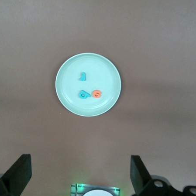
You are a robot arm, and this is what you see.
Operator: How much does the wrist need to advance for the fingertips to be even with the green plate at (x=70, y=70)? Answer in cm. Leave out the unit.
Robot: 36.7
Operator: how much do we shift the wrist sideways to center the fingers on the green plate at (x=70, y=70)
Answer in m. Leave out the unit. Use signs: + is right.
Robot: -0.056
